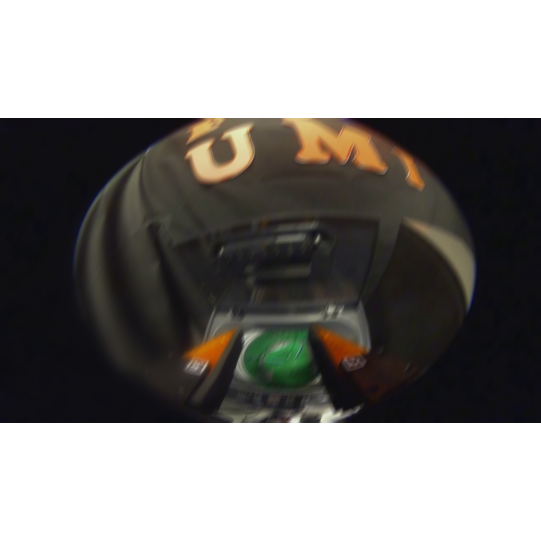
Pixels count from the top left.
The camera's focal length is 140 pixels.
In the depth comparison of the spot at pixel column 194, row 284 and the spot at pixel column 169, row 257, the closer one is the spot at pixel column 169, row 257.
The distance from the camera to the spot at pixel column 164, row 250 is 0.491m.
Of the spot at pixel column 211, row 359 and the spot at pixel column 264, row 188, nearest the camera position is the spot at pixel column 211, row 359.
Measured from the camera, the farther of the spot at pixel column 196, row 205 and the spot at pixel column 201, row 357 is the spot at pixel column 196, row 205.
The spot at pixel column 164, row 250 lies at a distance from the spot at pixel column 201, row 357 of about 0.661m.
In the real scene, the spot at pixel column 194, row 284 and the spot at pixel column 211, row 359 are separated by 0.758m, point to point.
